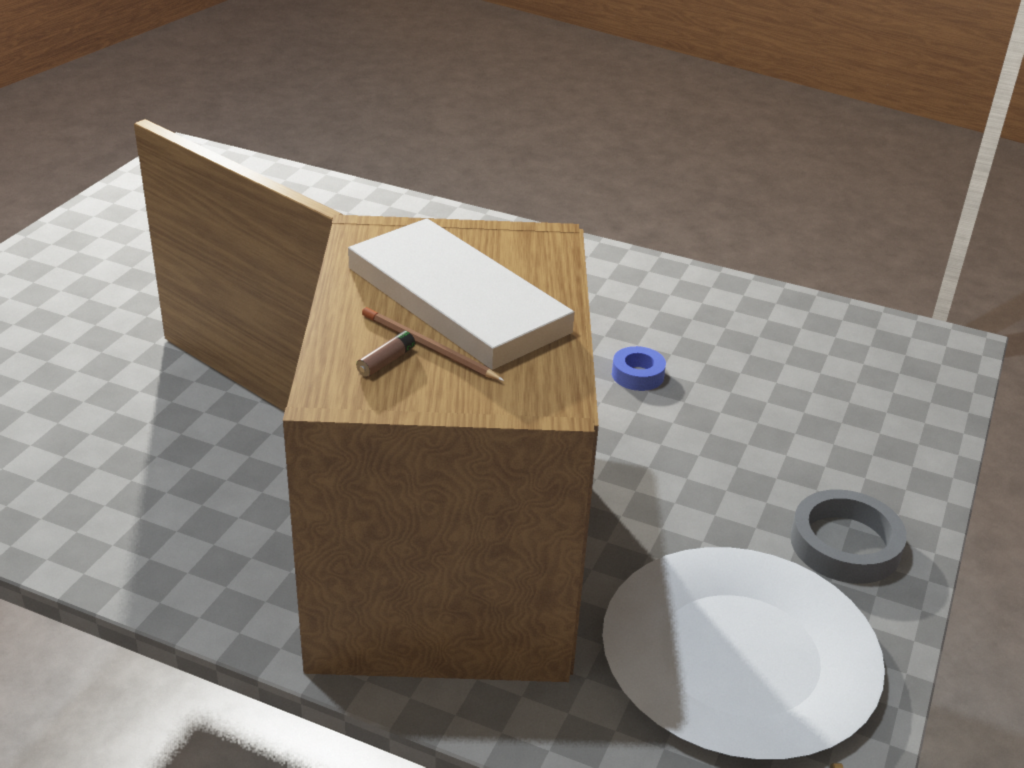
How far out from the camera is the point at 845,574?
1138mm

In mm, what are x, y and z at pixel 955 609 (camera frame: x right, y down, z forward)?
(804, 409, 2308)

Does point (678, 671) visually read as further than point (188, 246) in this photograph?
No

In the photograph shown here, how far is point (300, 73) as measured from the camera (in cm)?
416.1

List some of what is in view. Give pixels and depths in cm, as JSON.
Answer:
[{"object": "plate", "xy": [743, 653], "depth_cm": 106.4}]

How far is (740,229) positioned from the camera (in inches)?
135.01

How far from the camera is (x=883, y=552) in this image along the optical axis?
1141 mm

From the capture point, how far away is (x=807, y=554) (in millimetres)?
1153

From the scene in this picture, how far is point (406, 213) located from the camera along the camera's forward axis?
166.4 centimetres

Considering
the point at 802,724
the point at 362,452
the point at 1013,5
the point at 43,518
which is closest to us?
the point at 362,452

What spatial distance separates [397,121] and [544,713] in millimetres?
3097

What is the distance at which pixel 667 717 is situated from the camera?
0.994 m

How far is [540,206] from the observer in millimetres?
3488

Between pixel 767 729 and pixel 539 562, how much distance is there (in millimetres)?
227

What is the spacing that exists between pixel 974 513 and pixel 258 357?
5.661 feet

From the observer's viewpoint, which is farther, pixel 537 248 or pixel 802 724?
pixel 537 248

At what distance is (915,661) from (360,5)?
4.074 meters

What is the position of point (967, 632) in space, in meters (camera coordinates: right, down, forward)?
(0.810, 0.442, 2.263)
